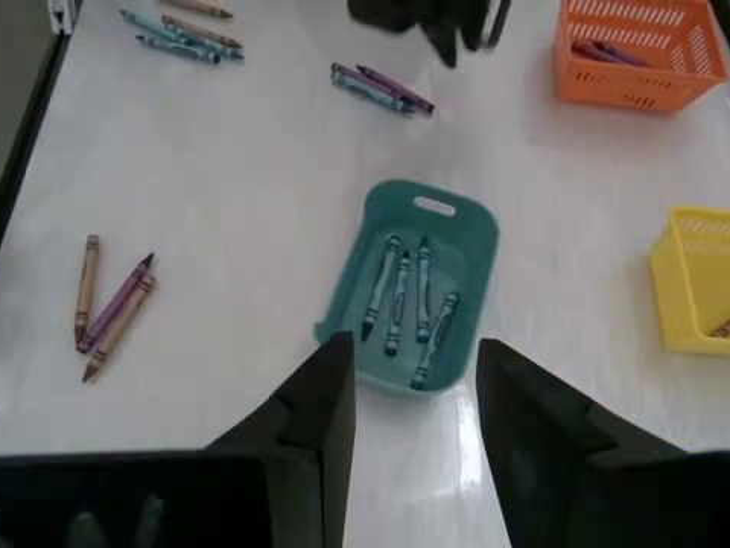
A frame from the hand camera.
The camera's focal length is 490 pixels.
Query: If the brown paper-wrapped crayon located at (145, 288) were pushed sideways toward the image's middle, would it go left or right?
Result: right
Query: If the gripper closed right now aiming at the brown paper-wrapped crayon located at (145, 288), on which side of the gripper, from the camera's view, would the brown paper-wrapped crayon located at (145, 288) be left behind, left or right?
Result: left
